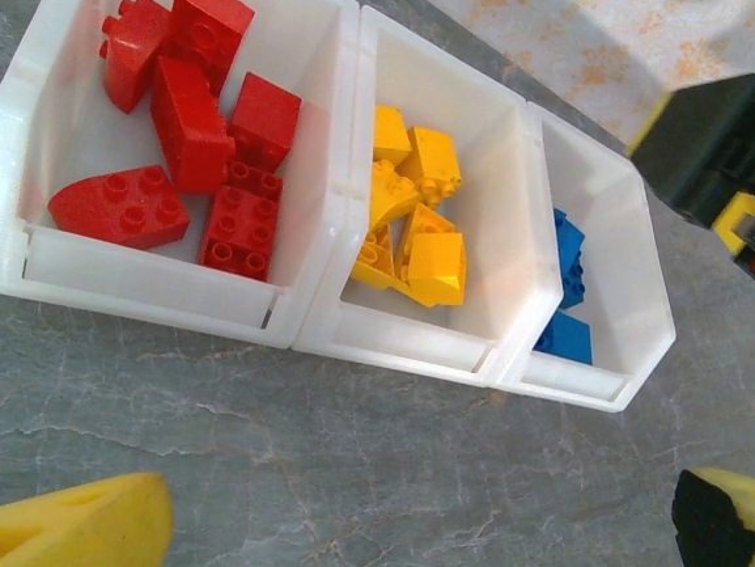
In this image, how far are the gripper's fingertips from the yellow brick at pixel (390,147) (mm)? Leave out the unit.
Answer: 255
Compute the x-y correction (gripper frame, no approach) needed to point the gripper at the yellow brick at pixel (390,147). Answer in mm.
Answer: left: 18, up: 23
